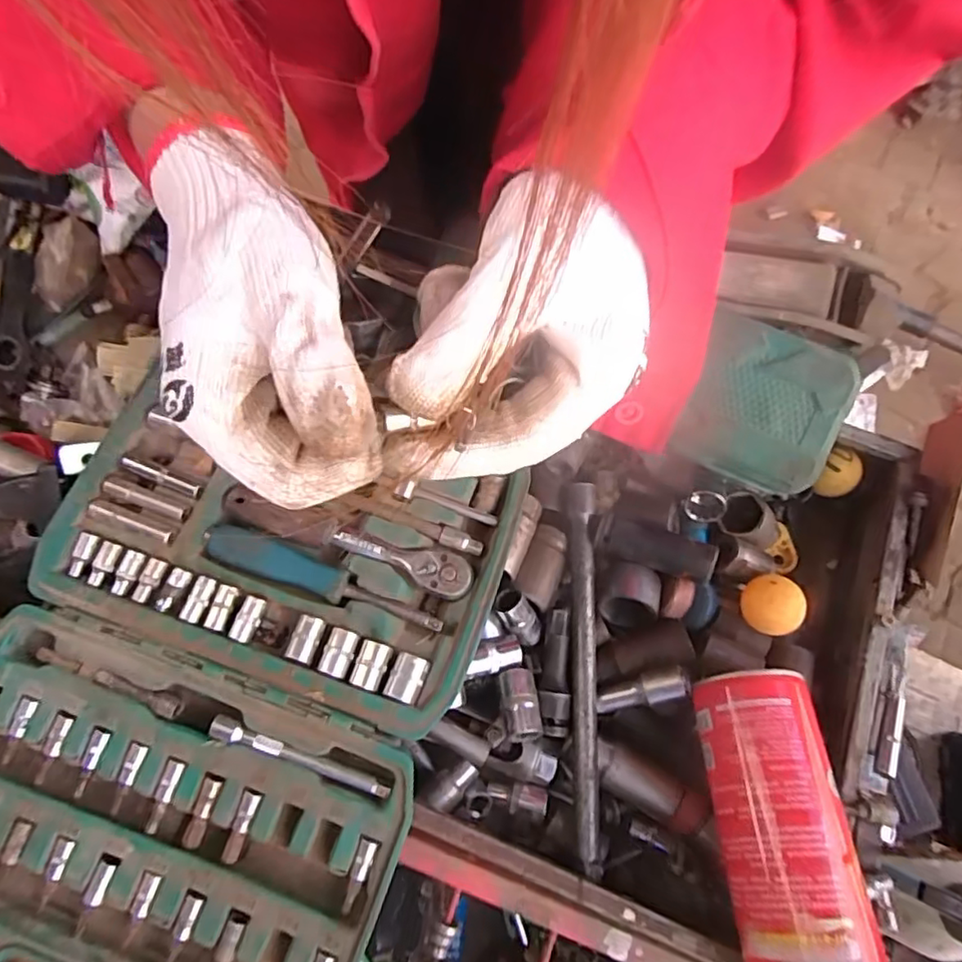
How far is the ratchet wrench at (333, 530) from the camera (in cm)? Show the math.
Edges: (229, 492), (473, 582)
Real span across the line of sight ~ 15.4 cm
Span in the image = sqrt((473 - 229)**2 + (582 - 492)**2) = 260 px
Focal length ~ 620 px
Depth = focal length * real span / span in the image = 620 * 15.4 / 260 = 36.7 cm
